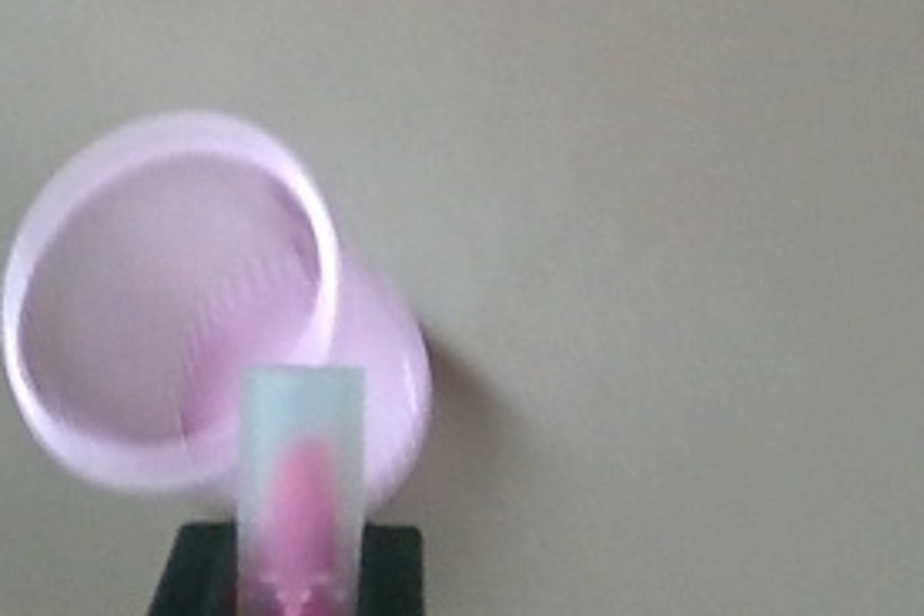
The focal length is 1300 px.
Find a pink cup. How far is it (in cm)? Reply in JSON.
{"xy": [179, 259], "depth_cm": 38.4}
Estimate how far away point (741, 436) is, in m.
0.361
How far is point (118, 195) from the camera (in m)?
0.347
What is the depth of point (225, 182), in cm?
35.7
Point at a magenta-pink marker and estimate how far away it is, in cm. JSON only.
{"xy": [296, 584], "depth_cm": 15.2}
